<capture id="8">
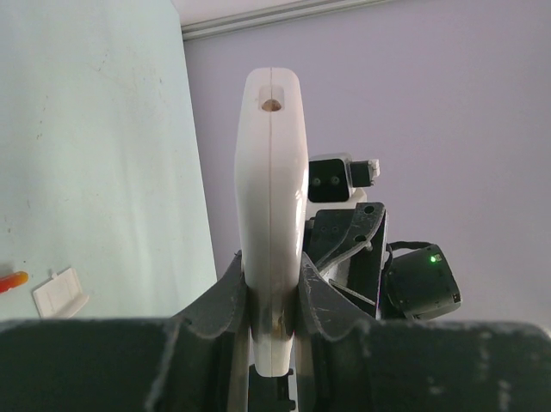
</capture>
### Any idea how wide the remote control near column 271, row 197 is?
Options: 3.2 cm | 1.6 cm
1.6 cm

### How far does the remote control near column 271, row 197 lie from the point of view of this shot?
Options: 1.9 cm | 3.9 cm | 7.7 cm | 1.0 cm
7.7 cm

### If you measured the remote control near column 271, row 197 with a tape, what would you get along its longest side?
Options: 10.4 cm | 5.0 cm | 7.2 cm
10.4 cm

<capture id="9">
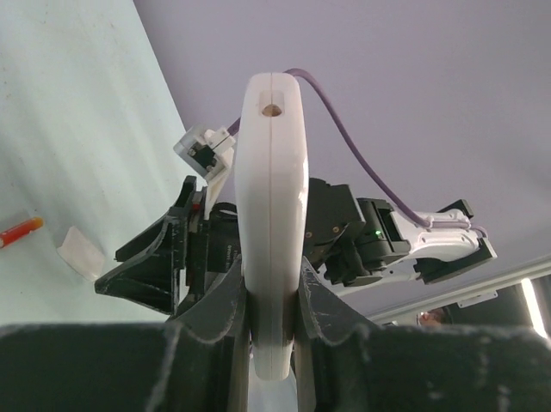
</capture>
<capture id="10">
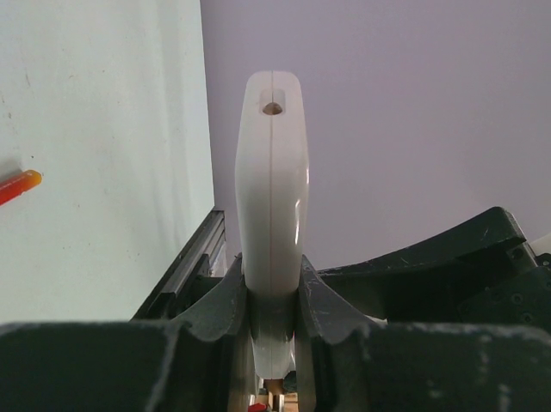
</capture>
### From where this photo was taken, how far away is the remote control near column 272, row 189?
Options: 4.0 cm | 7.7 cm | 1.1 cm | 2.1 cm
7.7 cm

